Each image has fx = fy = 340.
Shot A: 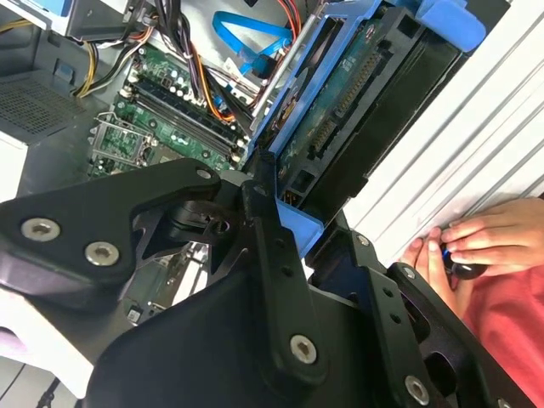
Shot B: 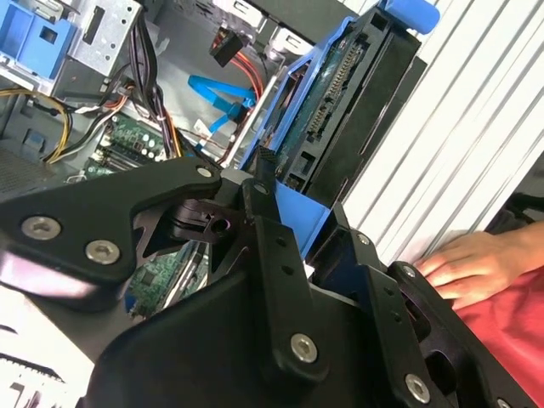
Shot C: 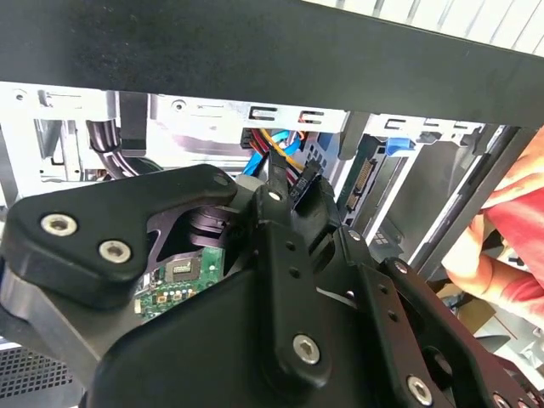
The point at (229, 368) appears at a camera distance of 6.3 cm.
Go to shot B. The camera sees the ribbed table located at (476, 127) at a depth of 46.7 cm.
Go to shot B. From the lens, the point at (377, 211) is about 48.8 cm away.
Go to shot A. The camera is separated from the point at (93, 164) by 46.0 cm.
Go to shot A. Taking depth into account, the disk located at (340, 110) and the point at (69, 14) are 23.3 cm apart.
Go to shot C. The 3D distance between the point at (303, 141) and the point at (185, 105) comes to 13.9 cm.
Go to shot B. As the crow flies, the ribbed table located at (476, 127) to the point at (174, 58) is 41.8 cm.
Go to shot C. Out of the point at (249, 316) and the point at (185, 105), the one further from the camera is the point at (185, 105).
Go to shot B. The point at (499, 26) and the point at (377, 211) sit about 28.7 cm from each other.
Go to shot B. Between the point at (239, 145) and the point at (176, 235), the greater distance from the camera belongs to the point at (239, 145).
